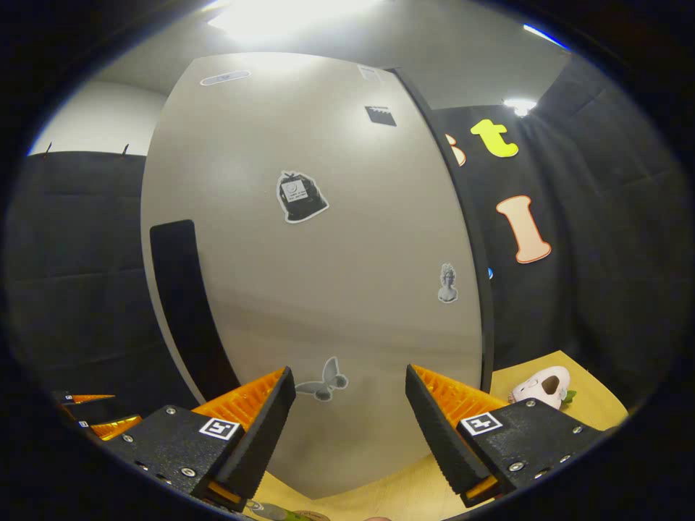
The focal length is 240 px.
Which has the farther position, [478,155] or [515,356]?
[478,155]

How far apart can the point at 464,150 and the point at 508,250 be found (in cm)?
48.6

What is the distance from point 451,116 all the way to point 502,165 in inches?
14.29

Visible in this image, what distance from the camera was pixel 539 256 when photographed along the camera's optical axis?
60.9cm

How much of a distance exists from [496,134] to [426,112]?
76.1 centimetres

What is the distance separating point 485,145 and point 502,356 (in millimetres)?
940

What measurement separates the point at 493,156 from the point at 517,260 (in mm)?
480

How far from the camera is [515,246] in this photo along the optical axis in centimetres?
64.9

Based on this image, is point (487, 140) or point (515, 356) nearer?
point (515, 356)

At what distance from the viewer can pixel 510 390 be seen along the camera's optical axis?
0.441 meters

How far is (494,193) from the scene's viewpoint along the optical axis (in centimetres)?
69.8

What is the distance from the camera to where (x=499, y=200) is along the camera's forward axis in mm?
688

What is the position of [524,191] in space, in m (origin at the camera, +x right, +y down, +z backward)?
(0.671, -0.303, -0.650)

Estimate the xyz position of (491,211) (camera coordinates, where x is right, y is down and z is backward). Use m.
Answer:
(0.516, -0.201, -0.695)

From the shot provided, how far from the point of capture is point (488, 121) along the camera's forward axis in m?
0.716

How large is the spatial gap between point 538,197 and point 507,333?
58.8 centimetres

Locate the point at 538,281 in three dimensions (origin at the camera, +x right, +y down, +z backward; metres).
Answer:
(0.668, 0.076, -0.602)

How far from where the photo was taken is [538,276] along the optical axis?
1.981 feet

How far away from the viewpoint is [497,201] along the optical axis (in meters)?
0.690

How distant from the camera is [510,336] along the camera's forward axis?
0.620 meters
